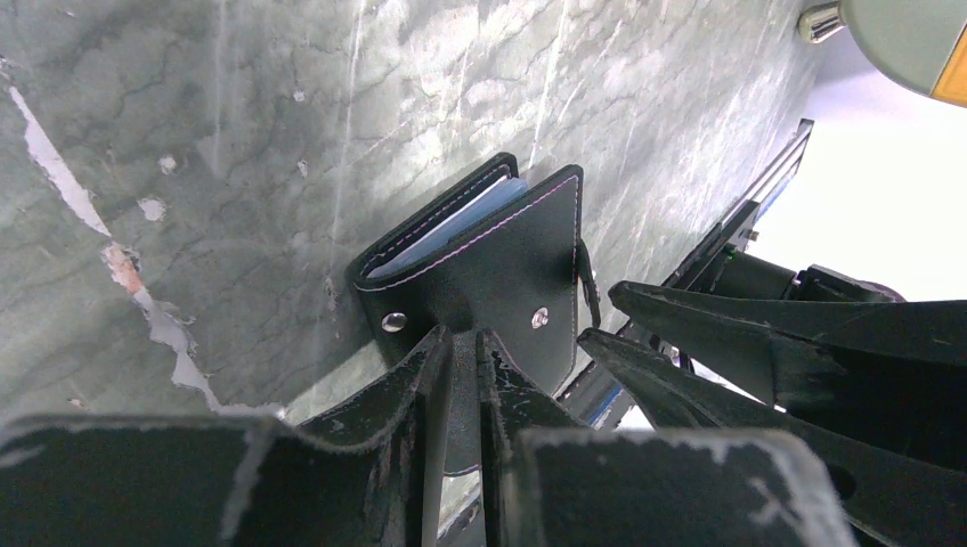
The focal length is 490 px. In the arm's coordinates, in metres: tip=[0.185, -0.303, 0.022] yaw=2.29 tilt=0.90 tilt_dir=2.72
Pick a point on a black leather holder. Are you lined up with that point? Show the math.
Black leather holder: at (498, 276)
Going straight down, the gripper lands at: (418, 309)
Gap right in the picture ≈ 0.018 m
Gap up in the picture ≈ 0.013 m
Picture right, in the arm's axes = (cos(yaw), sin(yaw)) = (cos(2.29), sin(2.29)) = (-0.659, 0.752)
Picture up, in the arm's axes = (-sin(yaw), cos(yaw)) = (-0.752, -0.659)
Move = gap right × picture right + gap up × picture up = 0.018 × (-0.659, 0.752) + 0.013 × (-0.752, -0.659) = (-0.022, 0.005) m
New position = tip + move = (0.185, -0.303) + (-0.022, 0.005) = (0.163, -0.298) m
Distance to move = √((-0.022)² + 0.005²) = 0.023 m
Lined up (within 0.02 m)? 0.023 ≥ 0.02, so no
